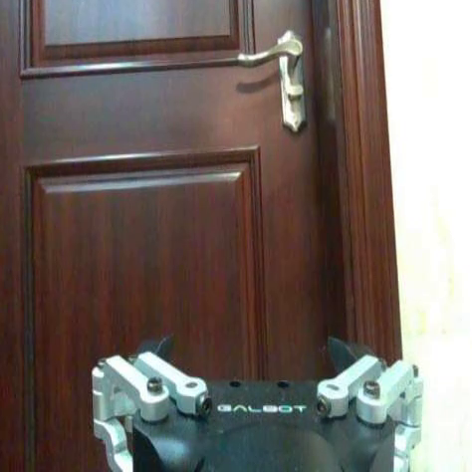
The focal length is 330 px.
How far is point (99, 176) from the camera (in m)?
0.601
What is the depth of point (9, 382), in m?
0.578
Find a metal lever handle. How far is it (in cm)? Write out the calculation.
Position in the image: (292, 48)
Endpoints: (247, 66), (302, 50)
Size in the image = sqrt((302 - 247)**2 + (66 - 50)**2) = 57 px
Physical size ~ 10.1 cm
Distance = focal length * physical size / size in the image = 330 * 10.1 / 57 = 58.5 cm
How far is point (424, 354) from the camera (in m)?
0.500
